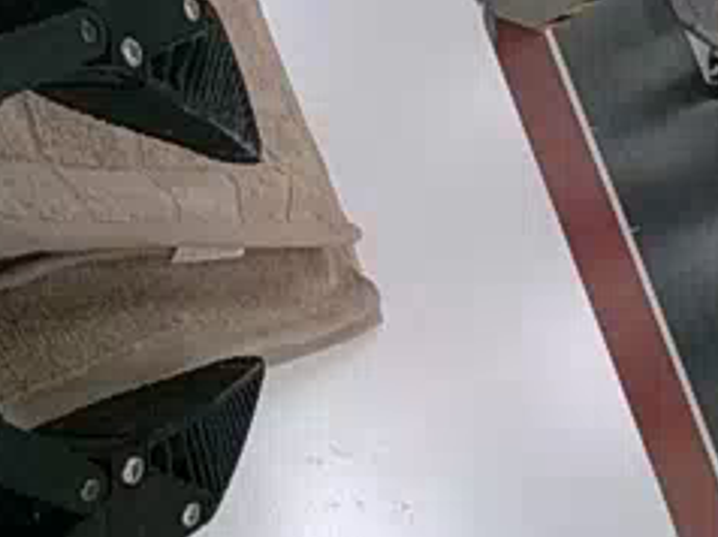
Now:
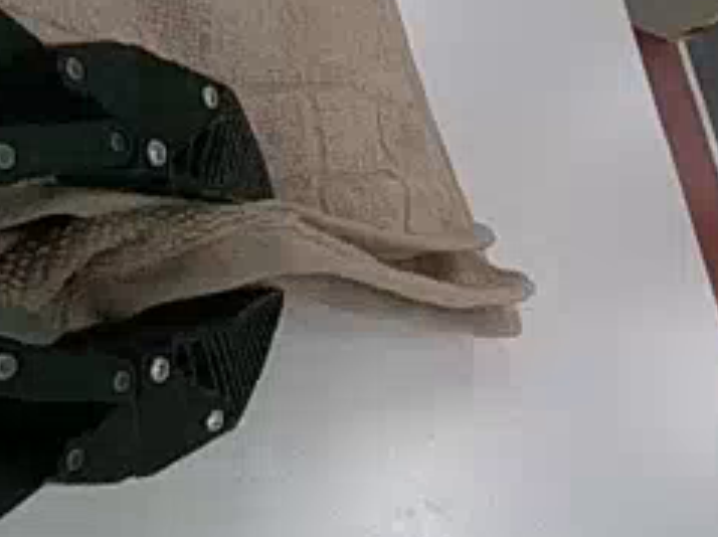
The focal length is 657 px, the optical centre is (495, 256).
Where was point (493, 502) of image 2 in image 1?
[385, 453]
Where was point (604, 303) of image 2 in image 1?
[473, 279]
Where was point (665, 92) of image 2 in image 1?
[536, 79]
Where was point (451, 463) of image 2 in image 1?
[345, 423]
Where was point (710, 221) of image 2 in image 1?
[587, 201]
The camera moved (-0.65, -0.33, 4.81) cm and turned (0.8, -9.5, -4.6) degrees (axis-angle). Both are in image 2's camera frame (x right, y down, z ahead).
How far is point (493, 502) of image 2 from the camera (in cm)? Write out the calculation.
Match in image 1: (385, 453)
Lens distortion: small
Without the rotation = (385, 453) rotated by (-0.8, 9.5, 4.6) degrees = (479, 455)
Shift in y = 455 - 502 = -47 px
Pixels from centre = 455 - 256 = 199 px
Depth = (focal length * move down - pixels from centre * move ahead) / shift = (657 * (-0.33) - 199 * 4.81) / (-47) = (-216.81 - 957.19) / (-47) = -1174 / (-47) = 25.0 cm
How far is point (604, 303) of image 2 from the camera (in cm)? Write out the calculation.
Match in image 1: (473, 279)
Lens distortion: small
Without the rotation = (473, 279) rotated by (-0.8, 9.5, 4.6) degrees = (580, 291)
Shift in x = 580 - 604 = -24 px
Pixels from centre = 580 - 495 = 85 px
Depth = (focal length * move right - pixels from centre * move ahead) / shift = (657 * (-0.65) - 85 * 4.81) / (-24) = (-427.05 - 408.85) / (-24) = -835.9 / (-24) = 34.8 cm
